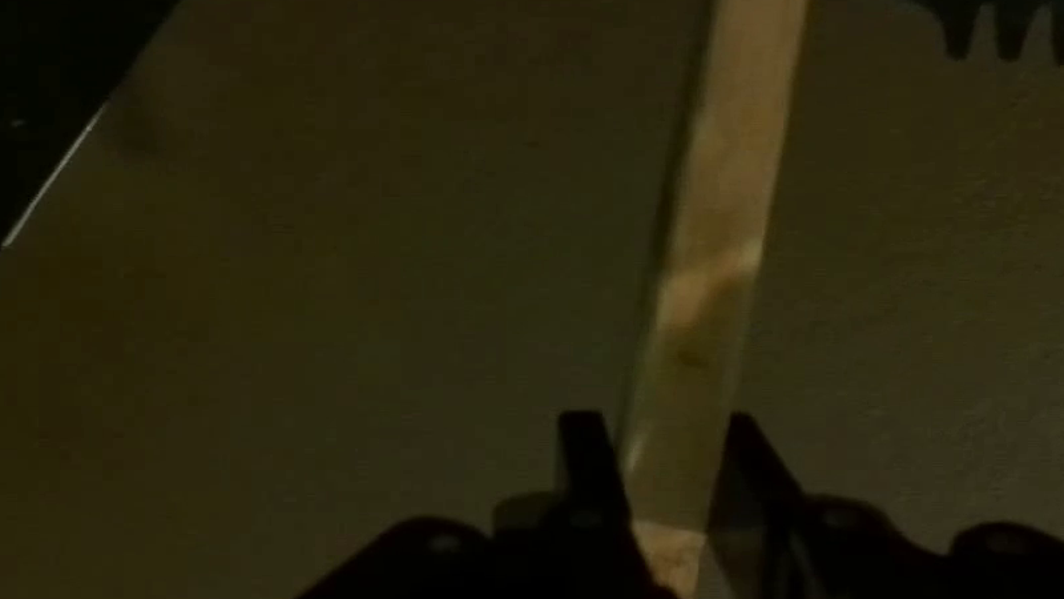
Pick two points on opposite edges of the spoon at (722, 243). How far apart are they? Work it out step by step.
Physical size: about 1.5 cm
Opposite edges: (665, 232), (763, 252)
Size in the image = sqrt((763 - 665)^2 + (252 - 232)^2) = 100 px
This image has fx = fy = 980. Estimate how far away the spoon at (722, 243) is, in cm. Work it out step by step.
Distance = focal length * physical size / size in the image = 980 * 1.5 / 100 = 14.7 cm
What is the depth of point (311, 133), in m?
0.48
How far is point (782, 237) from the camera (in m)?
0.40
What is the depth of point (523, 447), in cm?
48.5
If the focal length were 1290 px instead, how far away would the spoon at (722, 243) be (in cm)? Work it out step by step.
Distance = focal length * physical size / size in the image = 1290 * 1.5 / 100 = 19.4 cm
